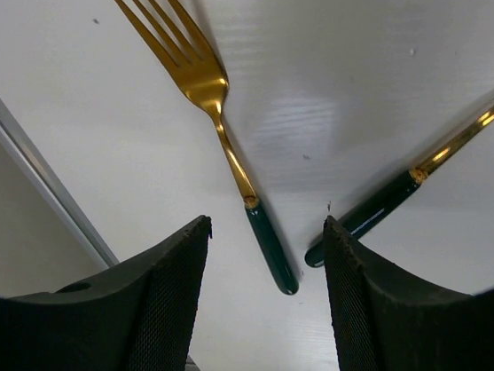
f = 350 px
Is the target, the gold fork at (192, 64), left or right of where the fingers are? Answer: Left, as far as I can tell.
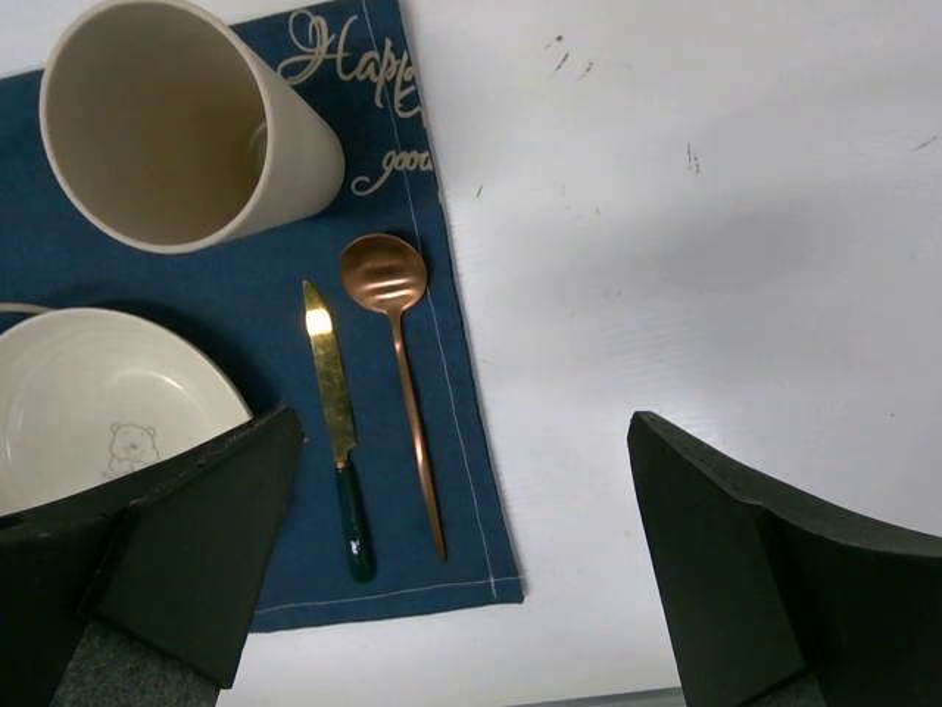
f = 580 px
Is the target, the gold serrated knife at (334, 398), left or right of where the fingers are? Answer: Left, as far as I can tell.
